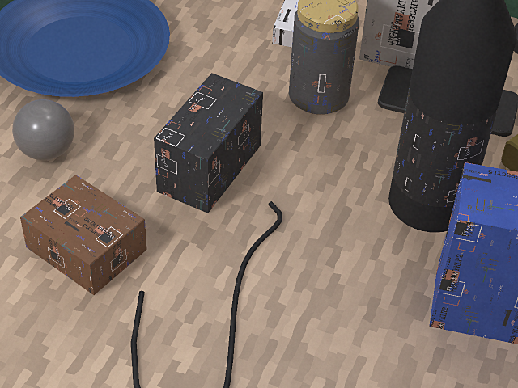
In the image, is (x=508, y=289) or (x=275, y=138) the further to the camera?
(x=275, y=138)

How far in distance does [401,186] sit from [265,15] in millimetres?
375

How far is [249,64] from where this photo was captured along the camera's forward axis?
1.25 m

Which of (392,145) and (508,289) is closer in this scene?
(508,289)

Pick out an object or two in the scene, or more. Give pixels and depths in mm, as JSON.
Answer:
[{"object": "jar", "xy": [323, 54], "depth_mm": 1124}]

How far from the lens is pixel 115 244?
3.241 ft

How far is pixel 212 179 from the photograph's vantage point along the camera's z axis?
41.59 inches

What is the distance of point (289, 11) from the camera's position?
1.29m

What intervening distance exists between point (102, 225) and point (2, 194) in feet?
0.50

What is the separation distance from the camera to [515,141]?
3.681 ft

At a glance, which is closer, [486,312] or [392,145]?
[486,312]

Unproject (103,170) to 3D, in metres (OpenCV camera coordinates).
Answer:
(-0.172, -0.025, 1.121)

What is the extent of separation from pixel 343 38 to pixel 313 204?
0.18 m

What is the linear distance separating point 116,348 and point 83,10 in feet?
1.71

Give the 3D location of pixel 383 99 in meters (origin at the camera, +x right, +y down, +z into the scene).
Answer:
(0.147, -0.112, 1.206)

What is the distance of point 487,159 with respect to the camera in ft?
3.79

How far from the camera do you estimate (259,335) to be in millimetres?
977

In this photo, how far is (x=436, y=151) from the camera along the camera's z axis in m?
0.99
